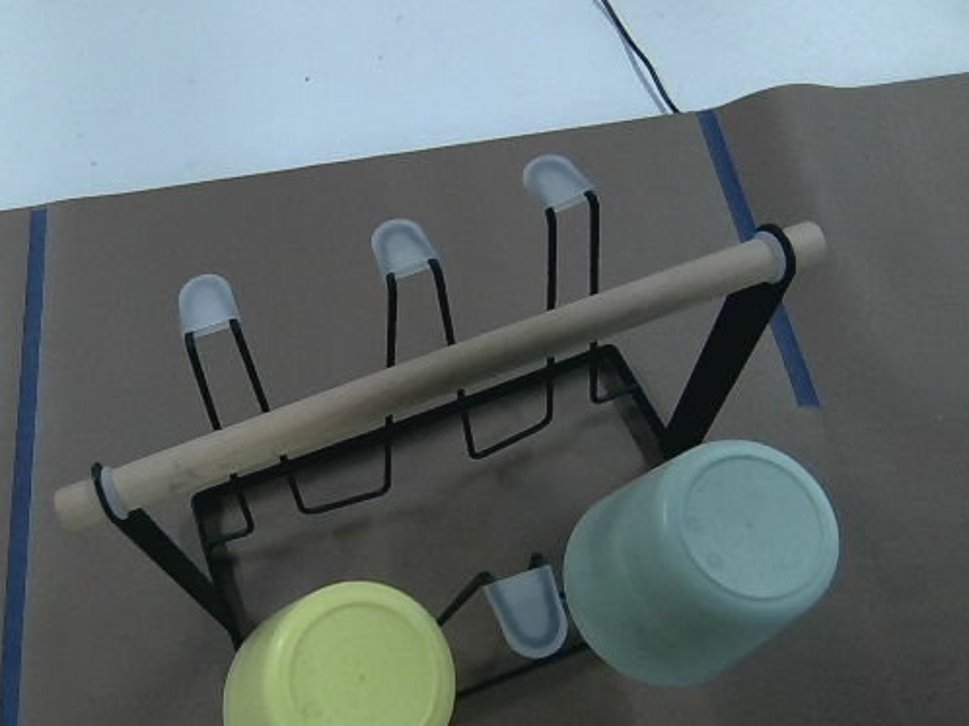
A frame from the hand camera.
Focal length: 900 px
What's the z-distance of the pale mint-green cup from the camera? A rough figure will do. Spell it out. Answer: twenty-seven centimetres
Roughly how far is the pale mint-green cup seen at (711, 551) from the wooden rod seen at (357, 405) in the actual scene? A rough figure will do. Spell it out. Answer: twelve centimetres
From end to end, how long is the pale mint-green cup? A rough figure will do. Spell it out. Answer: ten centimetres
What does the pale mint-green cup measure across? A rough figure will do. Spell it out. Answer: six centimetres
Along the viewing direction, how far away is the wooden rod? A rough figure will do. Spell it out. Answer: twenty-eight centimetres
